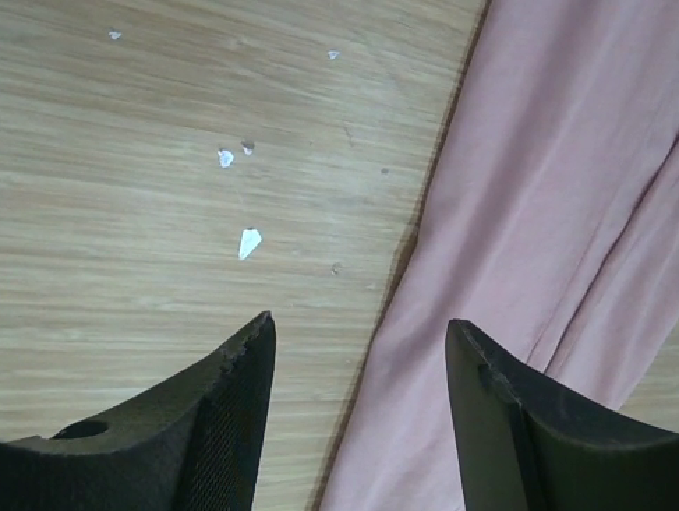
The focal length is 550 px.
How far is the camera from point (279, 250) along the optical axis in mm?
260

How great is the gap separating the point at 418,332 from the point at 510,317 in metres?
0.068

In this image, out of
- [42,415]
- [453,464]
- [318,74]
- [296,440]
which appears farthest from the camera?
[453,464]

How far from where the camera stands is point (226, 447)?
3.67 inches

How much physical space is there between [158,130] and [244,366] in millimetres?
141

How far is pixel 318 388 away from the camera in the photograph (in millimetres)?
309

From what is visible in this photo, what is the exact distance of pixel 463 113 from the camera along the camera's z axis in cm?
25.4

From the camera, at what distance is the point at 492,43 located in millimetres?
242

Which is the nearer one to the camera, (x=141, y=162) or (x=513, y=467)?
(x=513, y=467)

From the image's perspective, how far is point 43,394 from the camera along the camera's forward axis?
0.840 ft

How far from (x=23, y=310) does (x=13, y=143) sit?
72 millimetres

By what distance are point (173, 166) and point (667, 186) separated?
0.275 metres

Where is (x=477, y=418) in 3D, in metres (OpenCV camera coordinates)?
(0.027, 0.032, 0.105)

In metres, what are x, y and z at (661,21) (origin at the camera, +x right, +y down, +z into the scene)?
(0.162, -0.118, 0.263)

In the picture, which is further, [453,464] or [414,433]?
[453,464]

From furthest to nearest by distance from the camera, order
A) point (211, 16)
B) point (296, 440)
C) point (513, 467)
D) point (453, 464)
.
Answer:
1. point (453, 464)
2. point (296, 440)
3. point (211, 16)
4. point (513, 467)

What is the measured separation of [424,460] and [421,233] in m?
0.168

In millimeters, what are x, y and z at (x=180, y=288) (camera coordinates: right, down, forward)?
(-72, 15, 253)

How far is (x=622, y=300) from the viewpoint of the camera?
0.346m

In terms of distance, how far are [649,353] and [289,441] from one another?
26.4 centimetres

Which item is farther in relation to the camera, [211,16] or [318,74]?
[318,74]

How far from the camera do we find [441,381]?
32.8 cm

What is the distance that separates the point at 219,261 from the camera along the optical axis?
253 millimetres
